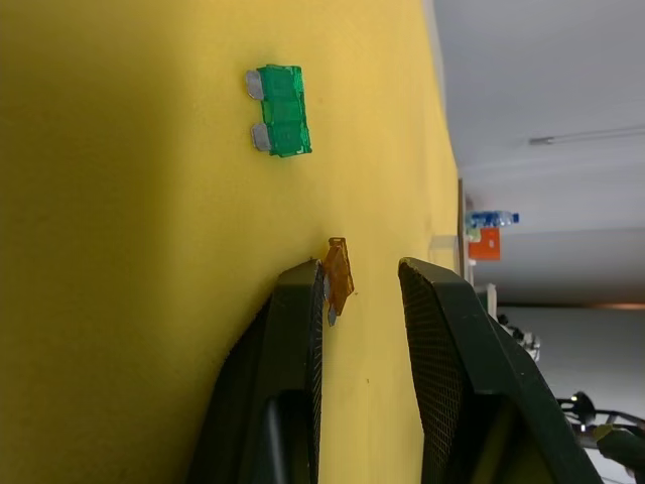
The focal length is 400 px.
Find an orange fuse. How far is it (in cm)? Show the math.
Pixel: (339, 276)
Opposite edges: (334, 237), (342, 312)
Size in pixels = √((342 - 334)² + (312 - 237)²) = 75 px
Physical size ≈ 2.1 cm
Depth = focal length · physical size / size in pixels = 400 · 2.1 / 75 = 11.2 cm
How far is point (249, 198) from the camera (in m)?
0.086
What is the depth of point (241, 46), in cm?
8.6
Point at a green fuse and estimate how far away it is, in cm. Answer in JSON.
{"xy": [278, 110], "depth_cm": 9.1}
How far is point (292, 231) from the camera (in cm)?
9.9
